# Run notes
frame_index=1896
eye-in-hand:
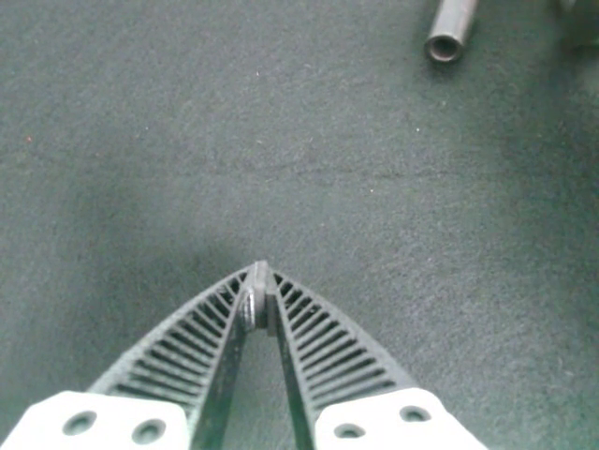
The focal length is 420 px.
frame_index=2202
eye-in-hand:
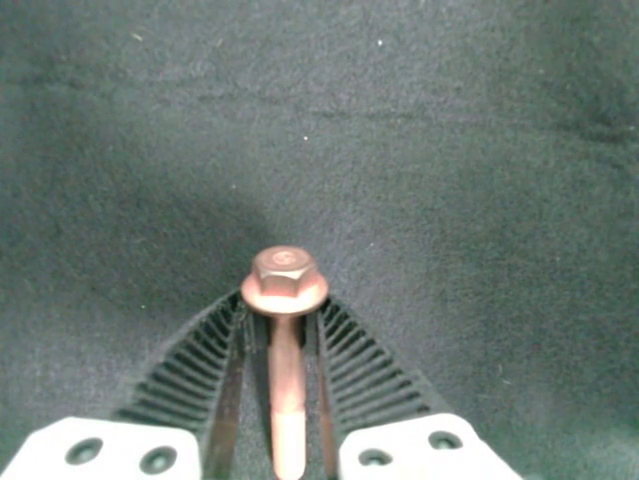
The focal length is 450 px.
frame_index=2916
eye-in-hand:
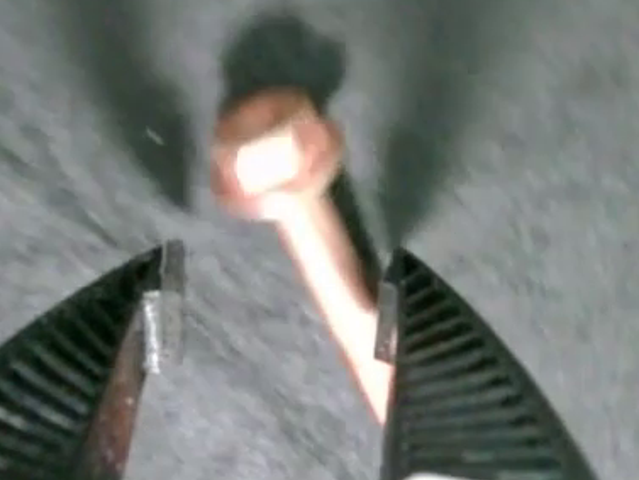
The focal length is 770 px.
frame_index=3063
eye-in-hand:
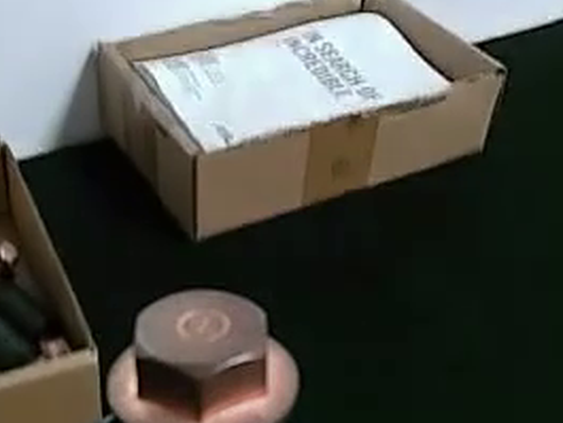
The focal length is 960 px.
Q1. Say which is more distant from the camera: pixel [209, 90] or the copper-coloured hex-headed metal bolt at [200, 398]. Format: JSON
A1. {"answer": "pixel [209, 90]"}

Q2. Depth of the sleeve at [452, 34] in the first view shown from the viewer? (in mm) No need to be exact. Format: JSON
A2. {"answer_mm": 181}

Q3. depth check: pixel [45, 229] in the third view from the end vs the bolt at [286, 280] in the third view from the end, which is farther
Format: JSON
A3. {"answer": "pixel [45, 229] in the third view from the end"}

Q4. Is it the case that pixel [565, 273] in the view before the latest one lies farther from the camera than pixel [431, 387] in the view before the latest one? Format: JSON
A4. {"answer": true}

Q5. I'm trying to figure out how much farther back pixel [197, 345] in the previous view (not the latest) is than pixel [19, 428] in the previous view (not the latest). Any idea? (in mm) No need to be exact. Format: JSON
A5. {"answer_mm": 49}

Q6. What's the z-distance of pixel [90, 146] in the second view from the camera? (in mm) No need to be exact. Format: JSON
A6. {"answer_mm": 134}

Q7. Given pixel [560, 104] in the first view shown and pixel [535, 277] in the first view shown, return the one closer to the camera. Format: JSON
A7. {"answer": "pixel [535, 277] in the first view shown"}

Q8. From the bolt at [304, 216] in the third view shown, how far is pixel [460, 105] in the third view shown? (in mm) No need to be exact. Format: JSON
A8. {"answer_mm": 28}

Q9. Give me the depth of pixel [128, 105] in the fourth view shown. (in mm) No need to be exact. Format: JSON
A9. {"answer_mm": 505}

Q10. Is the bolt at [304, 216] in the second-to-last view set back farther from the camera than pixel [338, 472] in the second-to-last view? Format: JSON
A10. {"answer": false}

